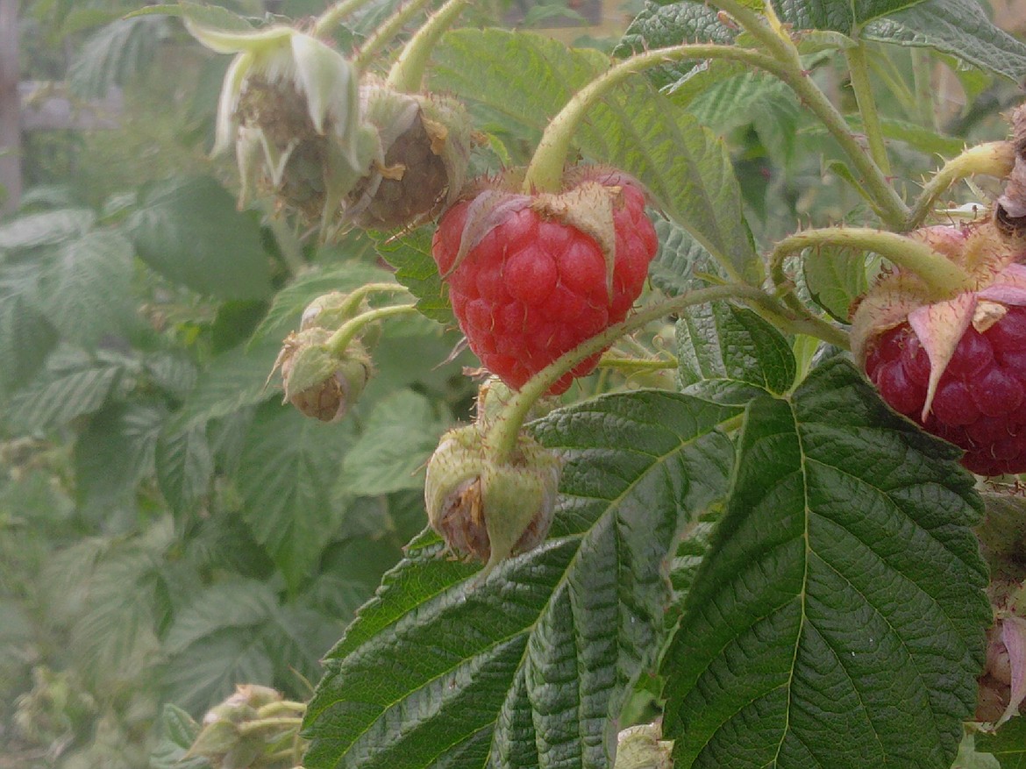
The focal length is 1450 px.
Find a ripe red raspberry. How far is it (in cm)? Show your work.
Location: (545, 270)
Edges: (460, 323), (644, 206)
Span in the image = √((644 − 460)² + (323 − 206)²) = 218 px
Actual span ≈ 1.9 cm
Depth = focal length × actual span ÷ span in the image = 1450 × 1.9 ÷ 218 = 12.6 cm
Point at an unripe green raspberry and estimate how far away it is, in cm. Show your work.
Location: (490, 495)
Edges: (427, 474), (552, 515)
Span in the image = √((552 − 427)² + (515 − 474)²) = 132 px
Actual span ≈ 1.2 cm
Depth = focal length × actual span ÷ span in the image = 1450 × 1.2 ÷ 132 = 13.2 cm
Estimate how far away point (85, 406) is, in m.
0.365
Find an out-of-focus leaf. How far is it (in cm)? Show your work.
Location: (291, 486)
Edges: (291, 408), (294, 588)
Span in the image = √((294 − 291)² + (588 − 408)²) = 180 px
Actual span ≈ 3.9 cm
Depth = focal length × actual span ÷ span in the image = 1450 × 3.9 ÷ 180 = 31.4 cm
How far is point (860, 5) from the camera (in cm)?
16.2
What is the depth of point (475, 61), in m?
0.151
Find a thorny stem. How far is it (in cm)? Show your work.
Location: (610, 335)
Edges: (488, 437), (767, 295)
Span in the image = √((767 − 488)² + (437 − 295)²) = 313 px
Actual span ≈ 2.8 cm
Depth = focal length × actual span ÷ span in the image = 1450 × 2.8 ÷ 313 = 13.0 cm
